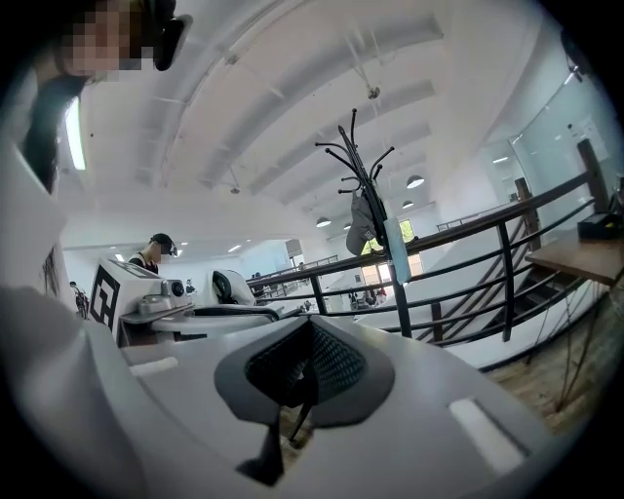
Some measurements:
Input: Find the real distance, not the image one, between the spot at pixel (418, 161) and the umbrella at pixel (397, 251). Use cm.
Output: 540 cm
Input: Find the real distance, not the image one, between the spot at pixel (293, 128) and the spot at pixel (196, 140). Use cm.
Output: 184 cm
Input: Find the real distance, not the image one, between the spot at pixel (276, 289) and the spot at pixel (333, 128). Use cm.
Output: 492 cm
Input: Find the real distance, not the image one, between the spot at pixel (186, 313) and the spot at pixel (232, 121). Use cm.
Output: 297 cm
Input: Would you say the umbrella at pixel (397, 251) sits under 90 cm away from the camera?
Output: yep
Input: what is distance of the spot at pixel (186, 313) to the camera
Use cm.
Output: 12 cm
